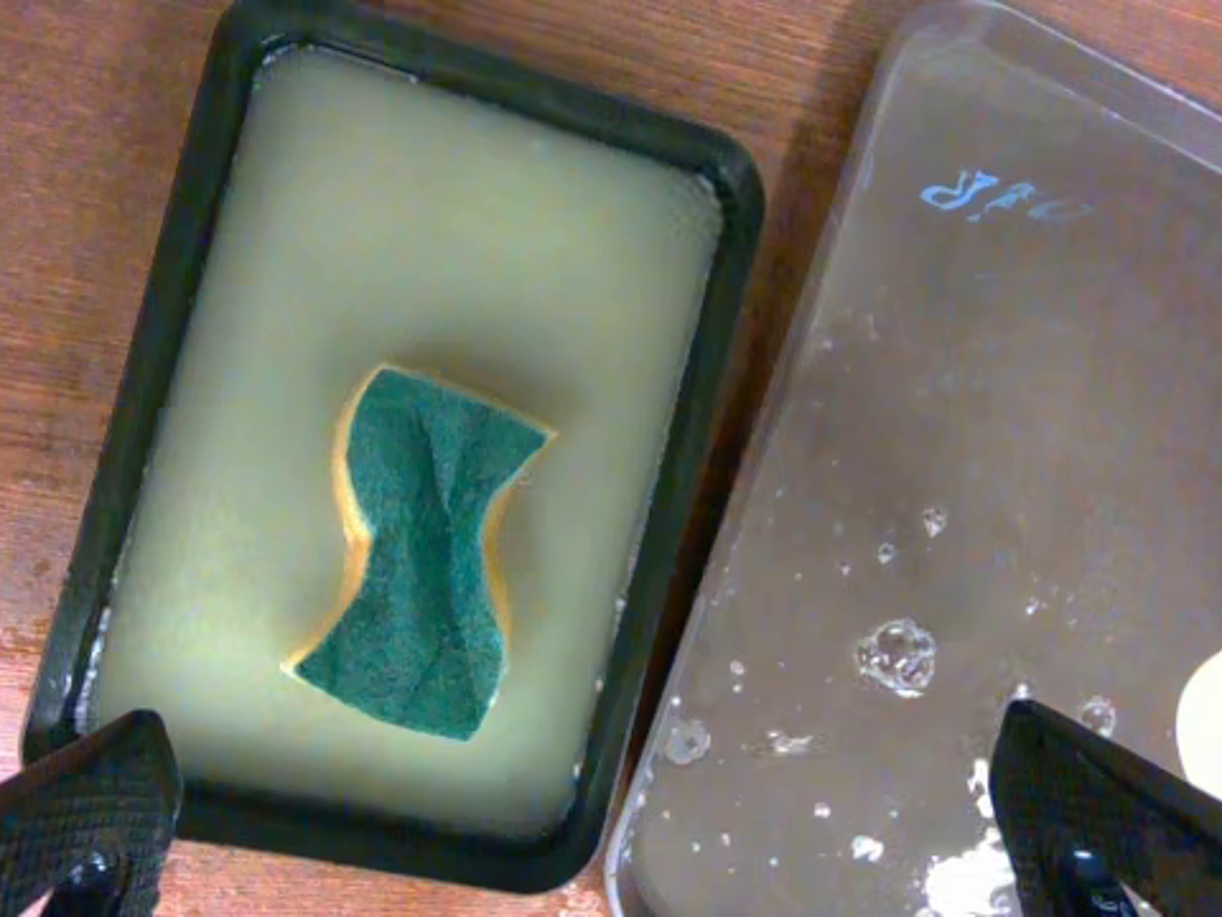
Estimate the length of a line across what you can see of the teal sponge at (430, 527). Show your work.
True size ≈ 11.6 cm
Edges: (386, 722), (461, 394)
Size in the image = √((461 − 386)² + (722 − 394)²) = 336 px
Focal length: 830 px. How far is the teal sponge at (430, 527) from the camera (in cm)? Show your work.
Distance = focal length × true size ÷ size in the image = 830 × 11.6 ÷ 336 = 28.7 cm
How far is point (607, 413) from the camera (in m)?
0.32
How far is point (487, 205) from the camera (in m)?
0.31
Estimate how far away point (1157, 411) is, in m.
0.38
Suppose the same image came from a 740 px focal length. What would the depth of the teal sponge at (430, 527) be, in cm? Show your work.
Distance = focal length × true size ÷ size in the image = 740 × 11.6 ÷ 336 = 25.5 cm
